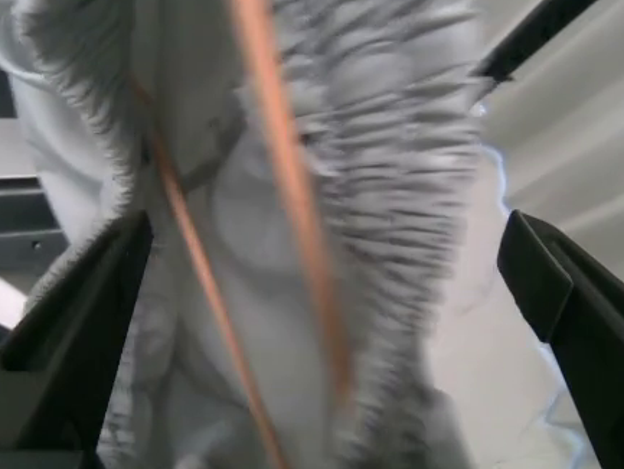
If you measured straight from point (52, 227) to point (503, 383) with a ruler, what would you get? (in cm) Round it. Estimated: 113 centimeters.
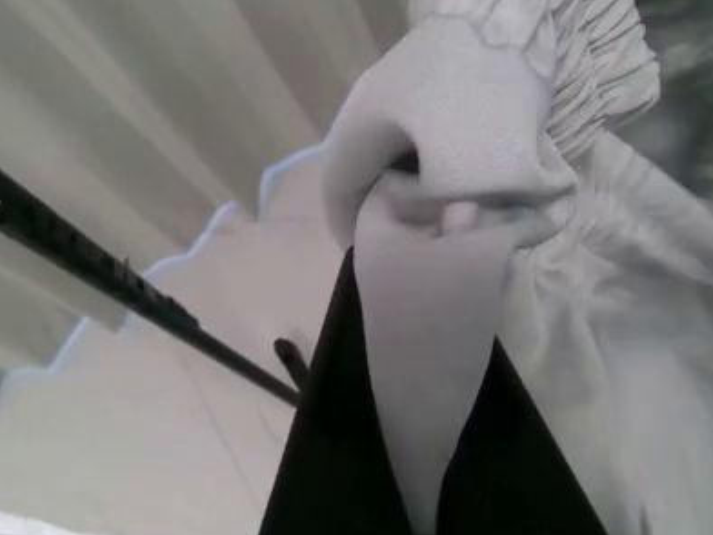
If you measured straight from point (119, 10) to point (75, 142) with a ruler, what would you get? (in cm) Round it. Estimated: 25 centimeters.
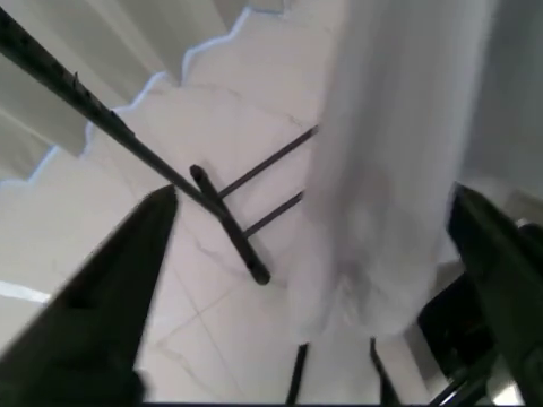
If you measured straight from point (63, 233) to point (264, 128) with a ruler, what would you get? (in cm) Round it. Estimated: 69 centimeters.
